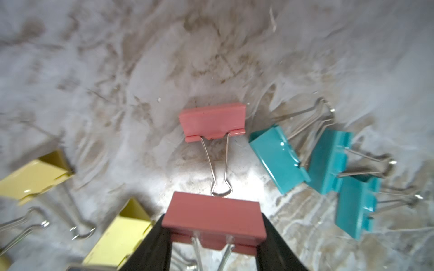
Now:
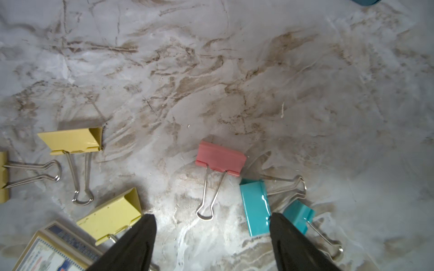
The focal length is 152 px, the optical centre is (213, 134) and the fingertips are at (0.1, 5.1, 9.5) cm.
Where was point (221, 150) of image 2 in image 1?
[211, 111]
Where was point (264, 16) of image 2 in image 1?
out of view
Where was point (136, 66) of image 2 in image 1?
[55, 51]
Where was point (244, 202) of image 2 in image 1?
[262, 159]
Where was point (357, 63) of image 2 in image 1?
out of view
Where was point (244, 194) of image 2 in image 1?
[258, 150]
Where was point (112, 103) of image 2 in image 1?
[55, 115]
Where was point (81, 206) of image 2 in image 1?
[87, 238]
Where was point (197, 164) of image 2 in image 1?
[189, 141]
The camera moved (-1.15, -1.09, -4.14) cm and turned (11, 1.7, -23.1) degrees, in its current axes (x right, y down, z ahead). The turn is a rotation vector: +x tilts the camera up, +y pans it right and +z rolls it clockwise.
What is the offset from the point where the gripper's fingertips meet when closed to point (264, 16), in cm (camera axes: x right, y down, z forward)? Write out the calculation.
In image 1: out of view, so can't triangulate
Estimated depth ≈ 17.8 cm
Right of the camera ≈ 6.0 cm
Down from the camera ≈ -12.9 cm
From the fingertips = (right, down, depth) - fingertips = (6.0, -12.9, 17.8) - (0.1, 5.1, 9.5) = (5.9, -18.0, 8.3) cm
Between the fingers? no
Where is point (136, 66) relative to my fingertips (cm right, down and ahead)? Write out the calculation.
In image 1: (55, 51)
Lens distortion: small
Without the rotation = (55, 51) rotated by (-11, -1.7, 23.1) degrees = (100, 34)
Parallax in x = 100 - 136 = -36 px
Pixels from centre = 100 - 213 = -113 px
Depth = (focal length × move right - pixels from centre × move ahead) / parallax = (152 × (-1.15) - (-113) × (-4.14)) / (-36) = (-174.8 - 467.82) / (-36) = -642.62 / (-36) = 17.9 cm
Right of the camera ≈ -9.1 cm
Down from the camera ≈ -7.5 cm
From the fingertips = (right, down, depth) - fingertips = (-9.1, -7.5, 17.9) - (0.1, 5.1, 9.5) = (-9.2, -12.6, 8.4) cm
Between the fingers? no
